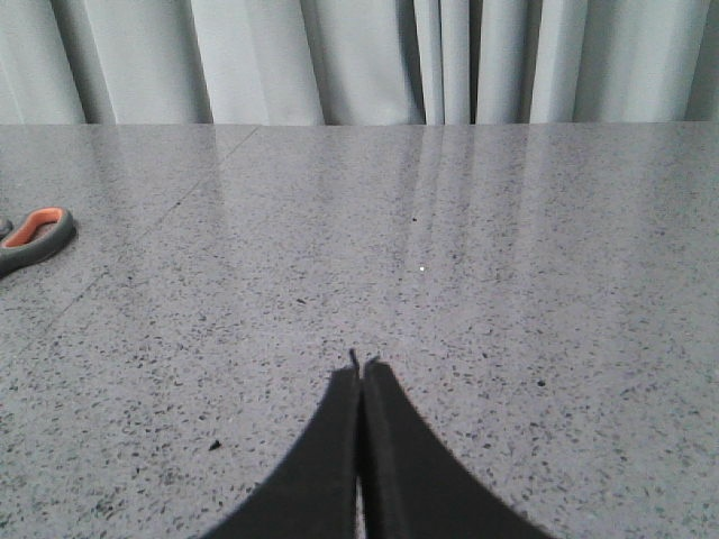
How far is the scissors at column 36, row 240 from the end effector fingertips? 30.8 centimeters
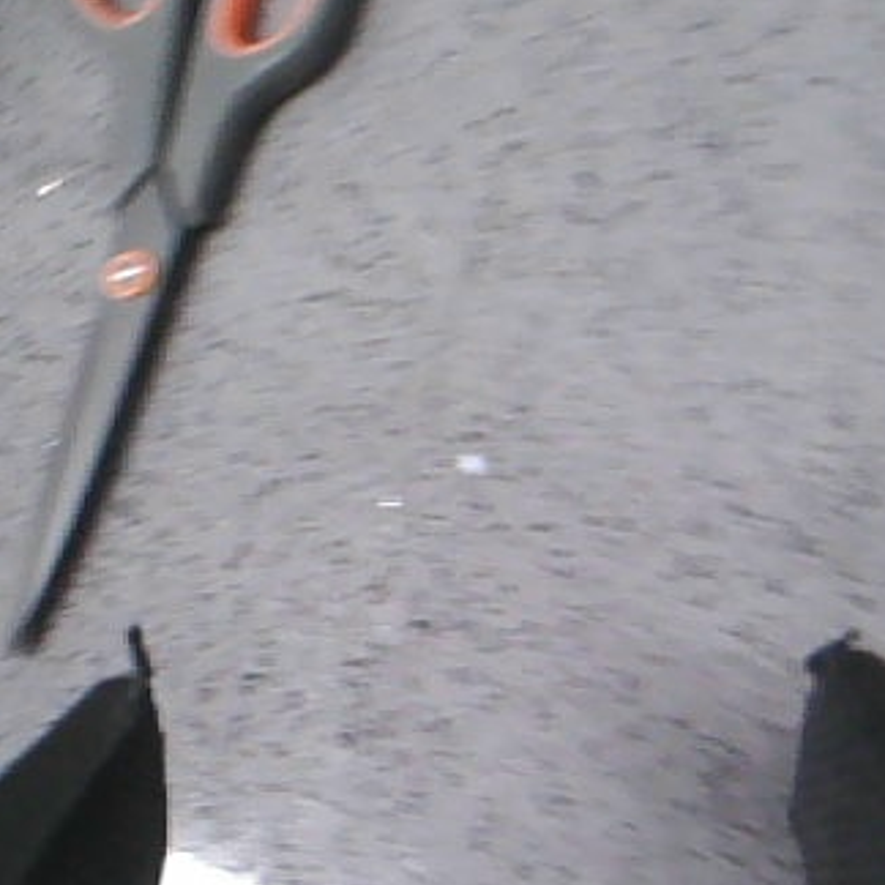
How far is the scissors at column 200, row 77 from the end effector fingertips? 20.9 centimeters
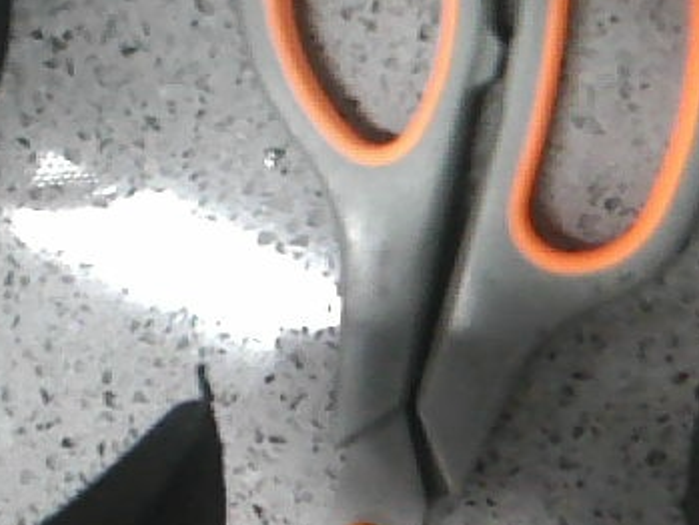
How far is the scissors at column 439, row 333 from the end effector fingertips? 3.5 centimeters
